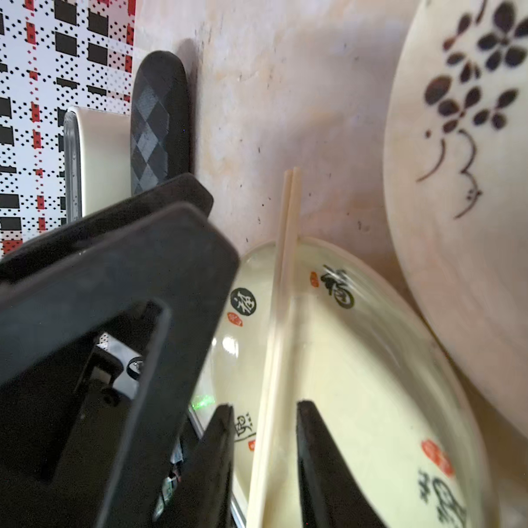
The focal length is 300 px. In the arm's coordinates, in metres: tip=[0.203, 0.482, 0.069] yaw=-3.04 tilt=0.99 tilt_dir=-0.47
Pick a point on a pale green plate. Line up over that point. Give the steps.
Pale green plate: at (361, 366)
Going straight down, the gripper lands at: (350, 391)
Gap right in the image ≈ 0.006 m
Gap up in the image ≈ 0.011 m
Image right, in the arm's axes = (cos(yaw), sin(yaw)) = (cos(-3.04), sin(-3.04)) = (-0.995, -0.101)
Image up, in the arm's axes = (-sin(yaw), cos(yaw)) = (0.101, -0.995)
Move = gap right × image right + gap up × image up = 0.006 × (-0.995, -0.101) + 0.011 × (0.101, -0.995) = (-0.005, -0.012) m
Goal = tip + move = (0.203, 0.482) + (-0.005, -0.012) = (0.198, 0.470) m
Distance to move = √((-0.005)² + (-0.012)²) = 0.013 m
Lined up already (within 0.02 m)? 0.013 < 0.02, so yes
